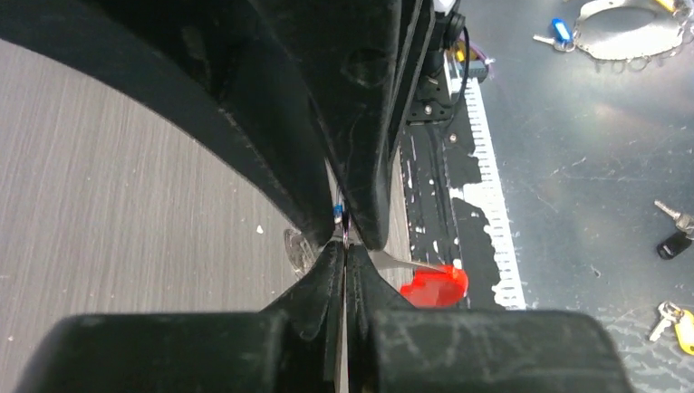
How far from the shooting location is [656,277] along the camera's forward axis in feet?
1.517

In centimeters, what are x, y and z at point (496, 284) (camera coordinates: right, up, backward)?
(18.0, -10.6, -46.7)

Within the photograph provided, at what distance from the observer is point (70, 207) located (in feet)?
1.739

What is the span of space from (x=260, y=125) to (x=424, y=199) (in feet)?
1.453

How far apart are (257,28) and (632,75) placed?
26.54 inches

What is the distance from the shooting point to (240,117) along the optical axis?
0.082 metres

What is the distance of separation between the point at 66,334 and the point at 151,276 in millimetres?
514

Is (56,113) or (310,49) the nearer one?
(310,49)

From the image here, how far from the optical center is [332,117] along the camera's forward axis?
0.080 metres

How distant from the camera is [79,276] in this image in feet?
1.619

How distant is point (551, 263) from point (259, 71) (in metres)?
0.483

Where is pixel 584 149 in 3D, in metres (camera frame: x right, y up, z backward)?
(0.326, 0.064, -0.531)

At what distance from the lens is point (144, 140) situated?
565mm

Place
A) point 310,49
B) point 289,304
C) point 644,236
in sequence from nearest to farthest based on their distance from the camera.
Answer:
point 310,49, point 289,304, point 644,236

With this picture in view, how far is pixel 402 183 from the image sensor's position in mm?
525

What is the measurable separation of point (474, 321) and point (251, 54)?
0.243 feet

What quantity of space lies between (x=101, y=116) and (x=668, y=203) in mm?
797

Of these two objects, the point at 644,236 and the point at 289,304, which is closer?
the point at 289,304

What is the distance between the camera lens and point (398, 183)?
1.724 ft

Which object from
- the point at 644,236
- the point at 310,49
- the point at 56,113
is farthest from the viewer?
the point at 56,113

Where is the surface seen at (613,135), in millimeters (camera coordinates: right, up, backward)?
(371, 85, -538)

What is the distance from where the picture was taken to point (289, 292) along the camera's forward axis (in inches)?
3.73

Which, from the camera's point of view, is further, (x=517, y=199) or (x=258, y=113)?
(x=517, y=199)
